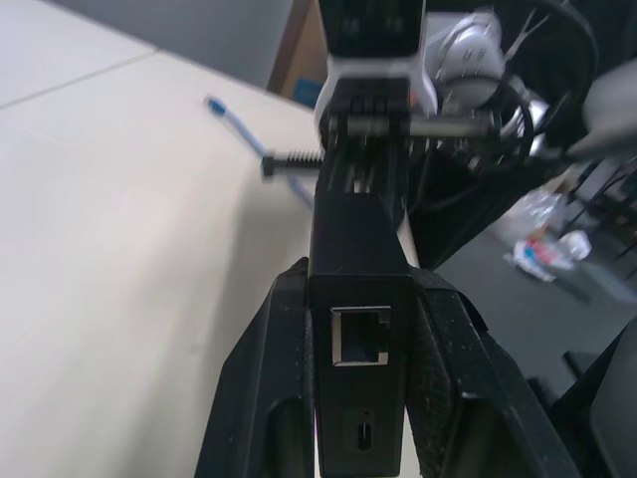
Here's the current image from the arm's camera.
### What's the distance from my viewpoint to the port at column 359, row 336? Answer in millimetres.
Approx. 75 mm.

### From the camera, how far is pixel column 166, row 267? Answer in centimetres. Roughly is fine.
Approx. 25 cm.

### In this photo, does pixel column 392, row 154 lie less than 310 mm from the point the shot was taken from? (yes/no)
Yes.

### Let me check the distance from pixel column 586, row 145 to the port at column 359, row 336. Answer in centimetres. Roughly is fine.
Approx. 32 cm.

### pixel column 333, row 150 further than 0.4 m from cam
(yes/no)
No.

